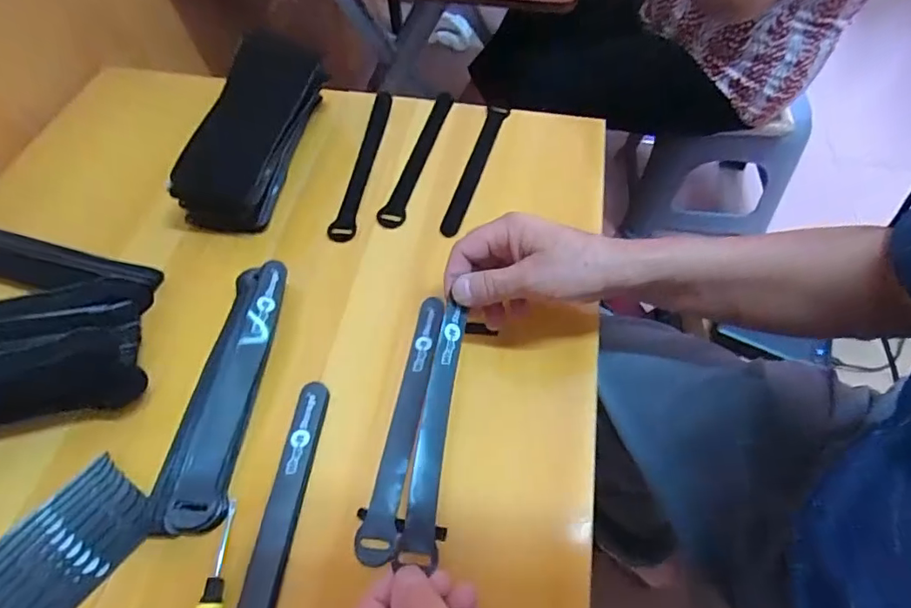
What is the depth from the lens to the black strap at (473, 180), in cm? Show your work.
Opposite edges: (499, 110), (445, 237)
Real span parallel to the image plane ≈ 14.4 cm
Apparent span = √((499 − 445)² + (237 − 110)²) = 138 px
Focal length ≈ 510 px
Distance = focal length × real span ÷ apparent span = 510 × 14.4 ÷ 138 = 53.2 cm
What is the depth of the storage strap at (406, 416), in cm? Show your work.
Opposite edges: (423, 301), (370, 566)
Real span parallel to the image plane ≈ 20.2 cm
Apparent span = √((423 − 370)² + (566 − 301)²) = 270 px
Distance = focal length × real span ÷ apparent span = 510 × 20.2 ÷ 270 = 38.2 cm
